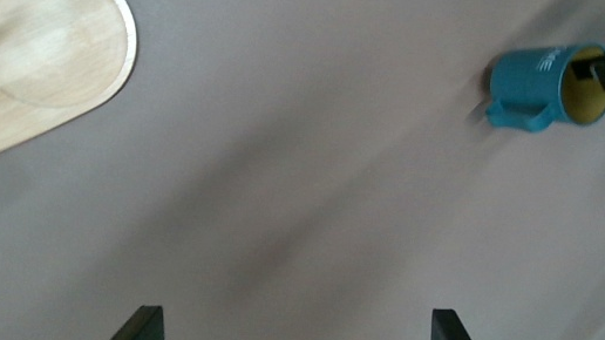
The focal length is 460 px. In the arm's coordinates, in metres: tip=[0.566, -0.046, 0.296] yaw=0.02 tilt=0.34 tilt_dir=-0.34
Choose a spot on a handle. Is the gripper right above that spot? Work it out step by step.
Handle: at (536, 120)
Where the gripper would land: (219, 151)
Error right in the picture ≈ 0.305 m
Error up in the picture ≈ 0.021 m
Picture right, in the arm's axes = (cos(yaw), sin(yaw)) = (cos(0.02), sin(0.02)) = (1.000, 0.020)
Picture up, in the arm's axes = (-sin(yaw), cos(yaw)) = (-0.020, 1.000)
Move = error right × picture right + error up × picture up = 0.305 × (1.000, 0.020) + 0.021 × (-0.020, 1.000) = (0.305, 0.027) m
New position = tip + move = (0.566, -0.046) + (0.305, 0.027) = (0.871, -0.019) m
Length of the move = √(0.305² + 0.027²) = 0.306 m
Lined up (within 0.02 m)? 0.306 ≥ 0.02, so no
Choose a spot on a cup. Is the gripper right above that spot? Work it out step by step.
Cup: at (536, 87)
Where the gripper would land: (219, 151)
Error right in the picture ≈ 0.308 m
Error up in the picture ≈ 0.054 m
Picture right, in the arm's axes = (cos(yaw), sin(yaw)) = (cos(0.02), sin(0.02)) = (1.000, 0.020)
Picture up, in the arm's axes = (-sin(yaw), cos(yaw)) = (-0.020, 1.000)
Move = error right × picture right + error up × picture up = 0.308 × (1.000, 0.020) + 0.054 × (-0.020, 1.000) = (0.307, 0.060) m
New position = tip + move = (0.566, -0.046) + (0.307, 0.060) = (0.873, 0.014) m
Length of the move = √(0.307² + 0.060²) = 0.313 m
Lined up (within 0.02 m)? 0.313 ≥ 0.02, so no
